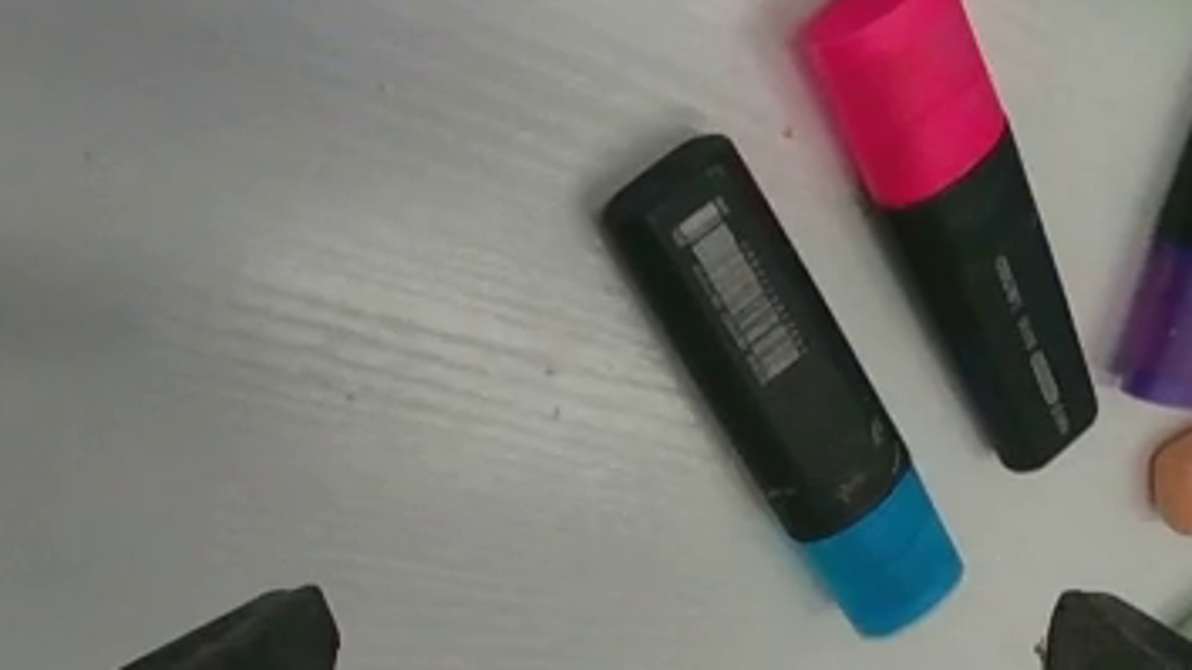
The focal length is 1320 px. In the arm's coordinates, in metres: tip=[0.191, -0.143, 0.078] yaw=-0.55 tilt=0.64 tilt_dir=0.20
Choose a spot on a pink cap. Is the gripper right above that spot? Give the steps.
Pink cap: pixel (890, 48)
Spot straight below the gripper: (474, 390)
Error right in the image ≈ 0.064 m
Error up in the image ≈ 0.049 m
Image right, in the arm's axes = (cos(yaw), sin(yaw)) = (cos(-0.55), sin(-0.55)) = (0.853, -0.523)
Image up, in the arm's axes = (-sin(yaw), cos(yaw)) = (0.523, 0.853)
Move = error right · image right + error up · image up = 0.064 · (0.853, -0.523) + 0.049 · (0.523, 0.853) = (0.080, 0.008) m
Goal = tip + move = (0.191, -0.143) + (0.080, 0.008) = (0.271, -0.135) m
Length of the move = √(0.080² + 0.008²) = 0.080 m
Lined up (within 0.02 m)? 0.080 ≥ 0.02, so no
